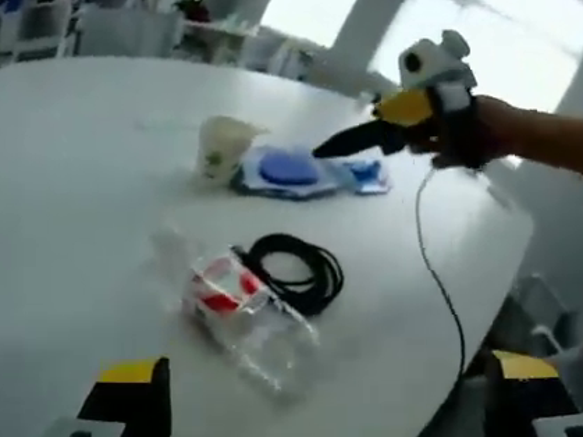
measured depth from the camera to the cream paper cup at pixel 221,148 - 35.7 cm.
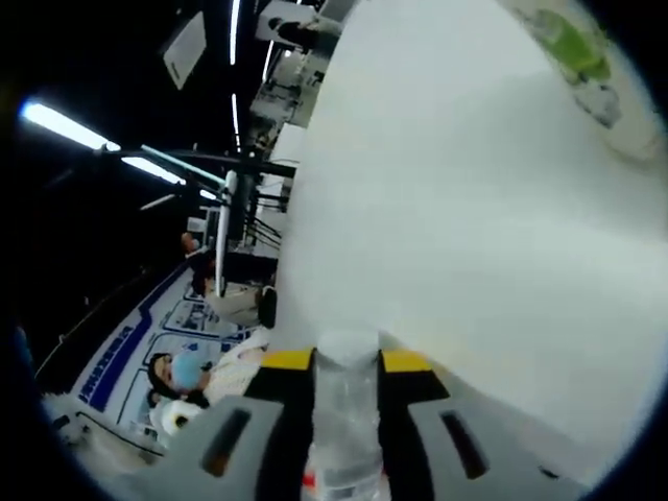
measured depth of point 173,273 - 377.2 cm.
